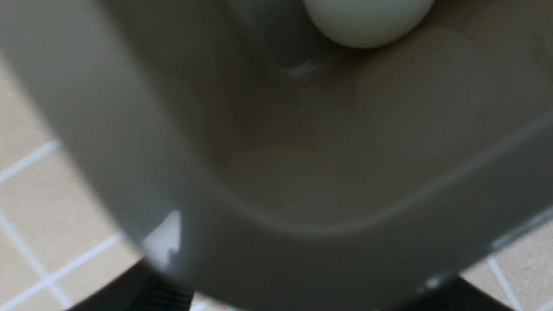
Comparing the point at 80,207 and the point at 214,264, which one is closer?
the point at 214,264

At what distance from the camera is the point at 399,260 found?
5.8cm

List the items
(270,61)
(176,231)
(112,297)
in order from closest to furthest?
1. (176,231)
2. (112,297)
3. (270,61)

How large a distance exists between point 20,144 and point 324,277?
127 millimetres

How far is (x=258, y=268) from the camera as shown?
0.056m

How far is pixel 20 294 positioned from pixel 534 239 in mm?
198

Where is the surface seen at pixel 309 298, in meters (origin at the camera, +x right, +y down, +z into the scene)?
(0.005, 0.020, 0.057)

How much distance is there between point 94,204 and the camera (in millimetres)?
141

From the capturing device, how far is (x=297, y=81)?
13.5 centimetres

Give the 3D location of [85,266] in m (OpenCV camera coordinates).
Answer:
(-0.070, 0.039, 0.143)

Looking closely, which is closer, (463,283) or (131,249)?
(463,283)

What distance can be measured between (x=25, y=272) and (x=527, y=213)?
156mm

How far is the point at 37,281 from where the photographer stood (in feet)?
0.466

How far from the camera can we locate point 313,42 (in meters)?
0.137

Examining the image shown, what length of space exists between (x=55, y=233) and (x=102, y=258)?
18 millimetres

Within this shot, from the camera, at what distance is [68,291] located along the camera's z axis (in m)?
0.143

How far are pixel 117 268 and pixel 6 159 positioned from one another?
0.054m

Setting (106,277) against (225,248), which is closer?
(225,248)

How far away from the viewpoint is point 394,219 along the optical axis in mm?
58

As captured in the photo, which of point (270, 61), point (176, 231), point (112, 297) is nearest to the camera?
point (176, 231)

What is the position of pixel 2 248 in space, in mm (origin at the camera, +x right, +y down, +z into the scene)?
(-99, 32, 140)

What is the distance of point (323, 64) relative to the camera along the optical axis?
0.136m
